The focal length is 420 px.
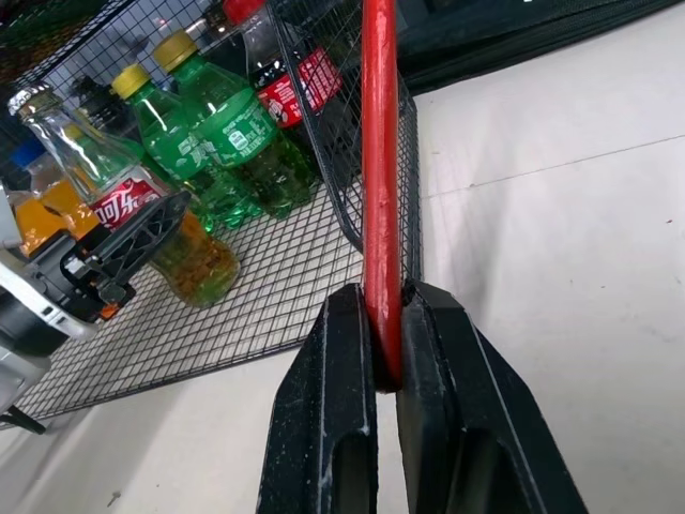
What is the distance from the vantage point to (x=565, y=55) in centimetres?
31.9

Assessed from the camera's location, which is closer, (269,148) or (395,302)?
(395,302)

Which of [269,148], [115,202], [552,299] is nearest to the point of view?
[552,299]

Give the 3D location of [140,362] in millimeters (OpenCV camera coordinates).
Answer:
(-148, 80, 318)

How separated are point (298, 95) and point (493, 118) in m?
0.197

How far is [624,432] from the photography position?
129 mm

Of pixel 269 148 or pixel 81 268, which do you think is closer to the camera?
pixel 81 268

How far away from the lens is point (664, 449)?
12.1cm

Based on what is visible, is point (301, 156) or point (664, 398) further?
point (301, 156)

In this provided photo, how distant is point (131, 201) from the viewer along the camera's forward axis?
0.274 m

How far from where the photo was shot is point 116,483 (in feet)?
0.774

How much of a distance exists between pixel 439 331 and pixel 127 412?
27.5 cm

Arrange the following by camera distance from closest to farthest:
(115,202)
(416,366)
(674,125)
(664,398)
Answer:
(416,366) → (664,398) → (674,125) → (115,202)

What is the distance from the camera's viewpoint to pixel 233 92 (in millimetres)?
309

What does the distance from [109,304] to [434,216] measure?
0.205 metres

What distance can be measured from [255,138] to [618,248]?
0.801ft

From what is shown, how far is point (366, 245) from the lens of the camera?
8.6cm

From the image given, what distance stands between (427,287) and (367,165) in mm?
29

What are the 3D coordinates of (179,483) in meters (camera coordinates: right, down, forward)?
(-0.079, 0.114, 0.211)

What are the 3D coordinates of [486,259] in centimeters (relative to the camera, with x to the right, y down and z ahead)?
(7.6, 0.1, 21.3)

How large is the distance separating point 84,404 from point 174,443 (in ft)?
0.427

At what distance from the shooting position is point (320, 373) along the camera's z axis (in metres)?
0.069

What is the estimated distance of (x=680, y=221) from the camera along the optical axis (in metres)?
0.173
